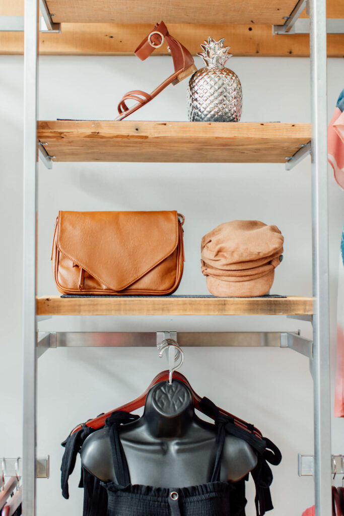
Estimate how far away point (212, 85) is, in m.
1.024
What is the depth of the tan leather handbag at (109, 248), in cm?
100.1
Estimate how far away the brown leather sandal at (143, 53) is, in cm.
104.4
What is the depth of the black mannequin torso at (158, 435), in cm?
89.3
